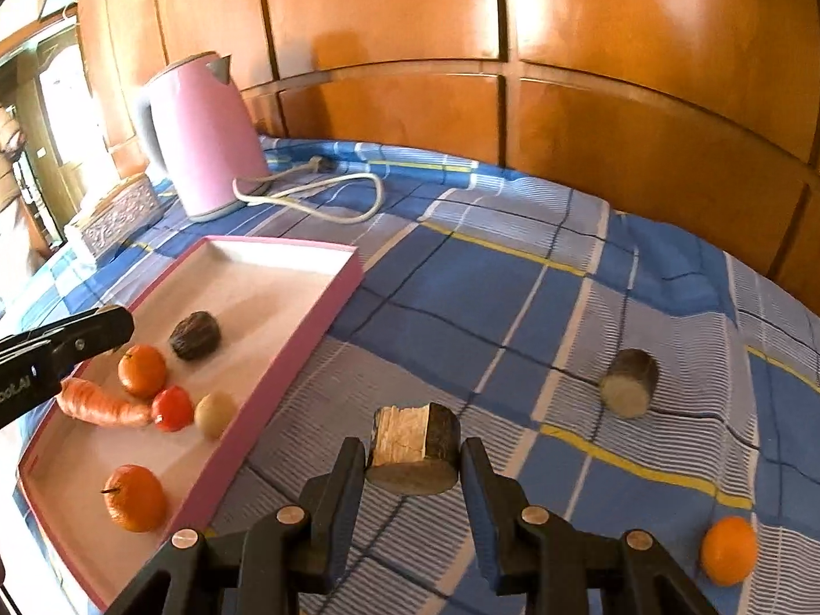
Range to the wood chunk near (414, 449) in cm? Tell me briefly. Close to 11.4cm.
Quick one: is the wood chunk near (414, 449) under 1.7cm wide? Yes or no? No
